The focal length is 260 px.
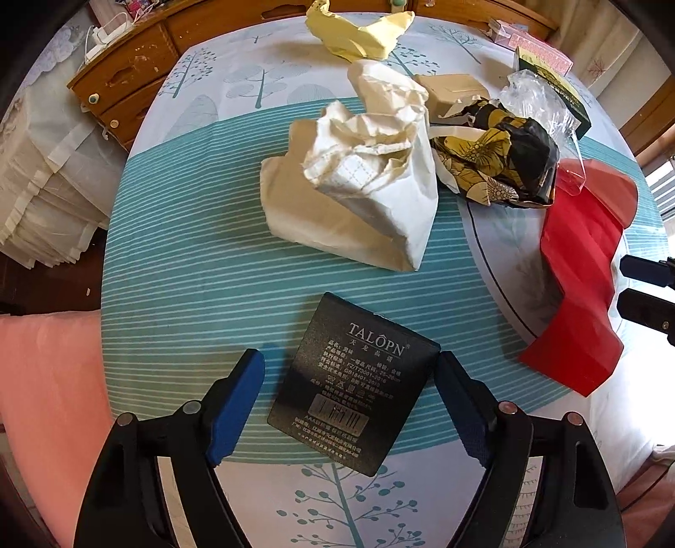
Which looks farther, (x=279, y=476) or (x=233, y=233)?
(x=233, y=233)

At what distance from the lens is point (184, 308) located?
12.1cm

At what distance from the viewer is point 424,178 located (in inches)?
3.20

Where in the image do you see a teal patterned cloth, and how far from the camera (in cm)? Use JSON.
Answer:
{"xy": [177, 269], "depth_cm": 12.6}

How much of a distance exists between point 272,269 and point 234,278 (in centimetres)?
2.1

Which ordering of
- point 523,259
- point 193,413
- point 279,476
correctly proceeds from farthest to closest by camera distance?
point 523,259 → point 279,476 → point 193,413

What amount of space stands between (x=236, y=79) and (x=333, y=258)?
200mm

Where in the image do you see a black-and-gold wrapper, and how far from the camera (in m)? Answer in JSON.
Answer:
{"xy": [493, 155], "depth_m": 0.089}

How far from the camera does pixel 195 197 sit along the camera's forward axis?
135 mm

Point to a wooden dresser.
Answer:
(126, 80)

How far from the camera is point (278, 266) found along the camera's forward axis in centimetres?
12.6

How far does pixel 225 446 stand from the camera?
0.218ft

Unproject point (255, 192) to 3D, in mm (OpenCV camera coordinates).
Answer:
(-53, -55, 134)

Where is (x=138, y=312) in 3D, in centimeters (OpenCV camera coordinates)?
(-12.9, 1.4, 12.1)

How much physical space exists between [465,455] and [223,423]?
0.385ft

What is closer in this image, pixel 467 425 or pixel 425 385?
pixel 467 425

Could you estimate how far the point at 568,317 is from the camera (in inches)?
3.74

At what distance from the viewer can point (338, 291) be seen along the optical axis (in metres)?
0.123

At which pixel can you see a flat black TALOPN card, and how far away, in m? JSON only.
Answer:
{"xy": [352, 392], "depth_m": 0.108}

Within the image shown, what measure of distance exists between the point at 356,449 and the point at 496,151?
0.146 m

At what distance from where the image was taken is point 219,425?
0.066 metres
